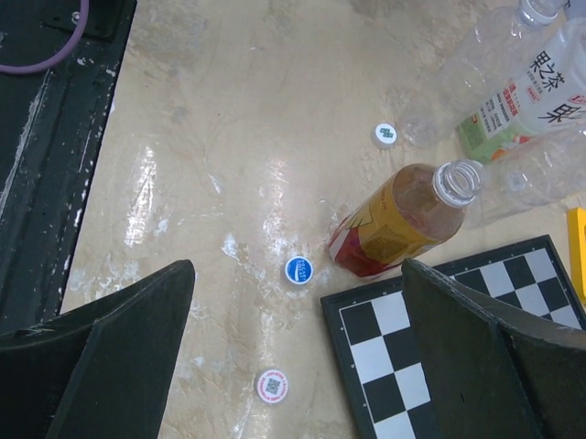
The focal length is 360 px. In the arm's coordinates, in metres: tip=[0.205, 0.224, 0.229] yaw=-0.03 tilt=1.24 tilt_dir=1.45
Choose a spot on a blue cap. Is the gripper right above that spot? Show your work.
Blue cap: pixel (298, 269)
Where the gripper would land: (239, 318)
Error right in the image ≈ 0.053 m
Error up in the image ≈ 0.049 m
Image right, in the arm's axes = (cos(yaw), sin(yaw)) = (cos(-0.03), sin(-0.03)) = (1.000, -0.030)
Image up, in the arm's axes = (-sin(yaw), cos(yaw)) = (0.030, 1.000)
Move = error right * image right + error up * image up = 0.053 * (1.000, -0.030) + 0.049 * (0.030, 1.000) = (0.054, 0.047) m
New position = tip + move = (0.205, 0.224) + (0.054, 0.047) = (0.259, 0.271) m
Length of the move = sqrt(0.054^2 + 0.047^2) = 0.072 m
Lined up (within 0.02 m)? 0.072 >= 0.02, so no
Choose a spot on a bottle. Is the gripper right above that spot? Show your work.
Bottle: pixel (416, 210)
Where the gripper would land: (239, 318)
Error right in the image ≈ 0.104 m
Error up in the image ≈ 0.064 m
Image right, in the arm's axes = (cos(yaw), sin(yaw)) = (cos(-0.03), sin(-0.03)) = (1.000, -0.030)
Image up, in the arm's axes = (-sin(yaw), cos(yaw)) = (0.030, 1.000)
Move = error right * image right + error up * image up = 0.104 * (1.000, -0.030) + 0.064 * (0.030, 1.000) = (0.106, 0.061) m
New position = tip + move = (0.205, 0.224) + (0.106, 0.061) = (0.311, 0.285) m
Length of the move = sqrt(0.106^2 + 0.061^2) = 0.122 m
Lined up (within 0.02 m)? 0.122 >= 0.02, so no
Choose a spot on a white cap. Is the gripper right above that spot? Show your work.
White cap: pixel (383, 136)
Where the gripper would land: (239, 318)
Error right in the image ≈ 0.159 m
Error up in the image ≈ 0.222 m
Image right, in the arm's axes = (cos(yaw), sin(yaw)) = (cos(-0.03), sin(-0.03)) = (1.000, -0.030)
Image up, in the arm's axes = (-sin(yaw), cos(yaw)) = (0.030, 1.000)
Move = error right * image right + error up * image up = 0.159 * (1.000, -0.030) + 0.222 * (0.030, 1.000) = (0.166, 0.217) m
New position = tip + move = (0.205, 0.224) + (0.166, 0.217) = (0.371, 0.441) m
Length of the move = sqrt(0.166^2 + 0.217^2) = 0.273 m
Lined up (within 0.02 m)? 0.273 >= 0.02, so no
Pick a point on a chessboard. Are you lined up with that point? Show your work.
Chessboard: pixel (524, 274)
Where the gripper would land: (239, 318)
Error right in the image ≈ 0.325 m
Error up in the image ≈ 0.057 m
Image right, in the arm's axes = (cos(yaw), sin(yaw)) = (cos(-0.03), sin(-0.03)) = (1.000, -0.030)
Image up, in the arm's axes = (-sin(yaw), cos(yaw)) = (0.030, 1.000)
Move = error right * image right + error up * image up = 0.325 * (1.000, -0.030) + 0.057 * (0.030, 1.000) = (0.327, 0.047) m
New position = tip + move = (0.205, 0.224) + (0.327, 0.047) = (0.532, 0.271) m
Length of the move = sqrt(0.327^2 + 0.047^2) = 0.330 m
Lined up (within 0.02 m)? 0.330 >= 0.02, so no
